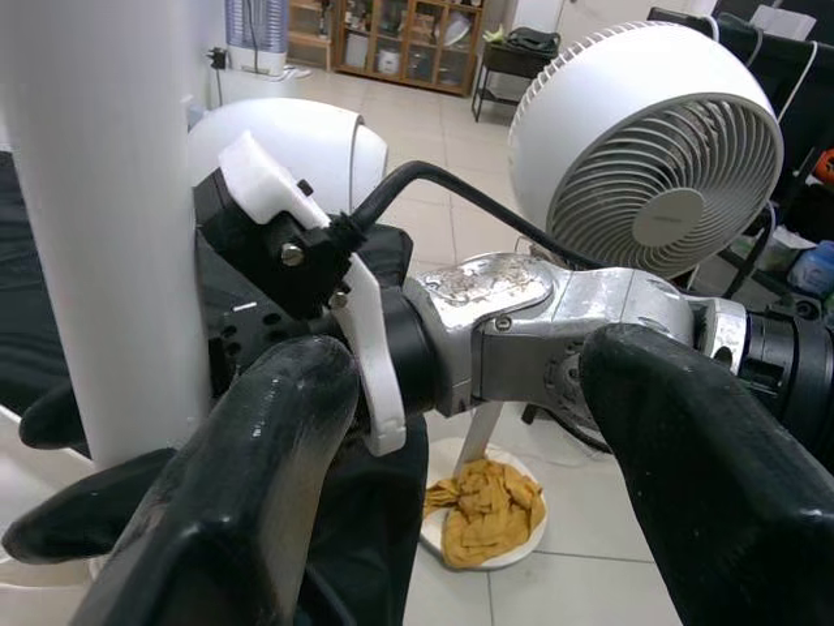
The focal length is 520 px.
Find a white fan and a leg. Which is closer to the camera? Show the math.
White fan: at (652, 170), depth ≈ 47.6 cm
Leg: at (103, 234), depth ≈ 13.3 cm
Compare the depths: 13.3 < 47.6
Answer: leg
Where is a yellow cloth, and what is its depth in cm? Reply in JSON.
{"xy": [489, 502], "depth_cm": 94.7}
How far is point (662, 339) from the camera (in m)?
0.09
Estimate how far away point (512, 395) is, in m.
0.20
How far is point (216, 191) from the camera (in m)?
0.14
